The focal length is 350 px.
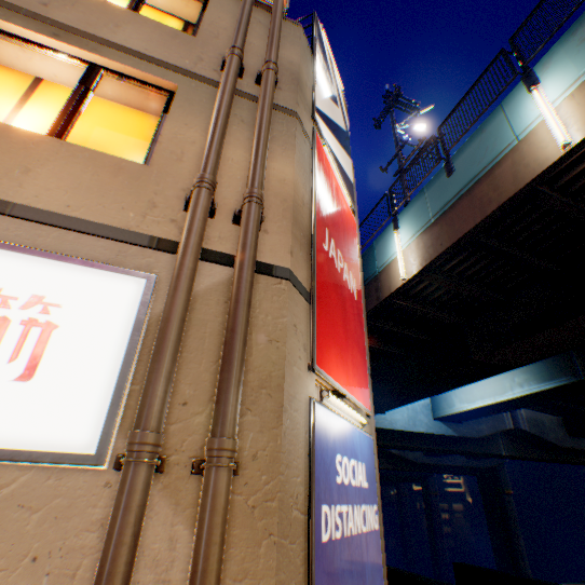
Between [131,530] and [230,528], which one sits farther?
[230,528]

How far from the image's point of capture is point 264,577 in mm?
2521

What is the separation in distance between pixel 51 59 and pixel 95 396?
183 inches

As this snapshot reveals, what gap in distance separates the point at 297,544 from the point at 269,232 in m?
3.09

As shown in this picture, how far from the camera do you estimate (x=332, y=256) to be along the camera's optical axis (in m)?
5.57

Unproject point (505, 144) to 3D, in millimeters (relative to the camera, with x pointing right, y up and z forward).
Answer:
(4866, 3386, 7819)

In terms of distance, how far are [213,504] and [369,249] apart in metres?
11.6

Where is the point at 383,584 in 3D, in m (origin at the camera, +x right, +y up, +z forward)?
(1.26, -4.02, 4.75)

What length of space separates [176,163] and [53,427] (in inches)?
119

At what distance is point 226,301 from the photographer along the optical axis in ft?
11.4

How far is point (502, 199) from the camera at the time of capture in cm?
763

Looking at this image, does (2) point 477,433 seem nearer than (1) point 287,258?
No

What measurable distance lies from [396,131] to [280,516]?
15.1 meters

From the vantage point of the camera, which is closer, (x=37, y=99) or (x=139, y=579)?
(x=139, y=579)

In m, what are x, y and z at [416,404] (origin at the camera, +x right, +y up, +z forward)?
(7.32, -6.58, 20.32)

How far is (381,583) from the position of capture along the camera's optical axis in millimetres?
4670

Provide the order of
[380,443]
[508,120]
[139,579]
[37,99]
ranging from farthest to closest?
[380,443]
[508,120]
[37,99]
[139,579]

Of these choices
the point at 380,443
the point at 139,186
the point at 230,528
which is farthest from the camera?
the point at 380,443

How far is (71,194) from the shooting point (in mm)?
3425

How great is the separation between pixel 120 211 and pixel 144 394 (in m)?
1.99

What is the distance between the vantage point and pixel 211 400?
2.97 m

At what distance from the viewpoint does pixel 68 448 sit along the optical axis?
2293 millimetres

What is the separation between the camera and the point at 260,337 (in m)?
3.41
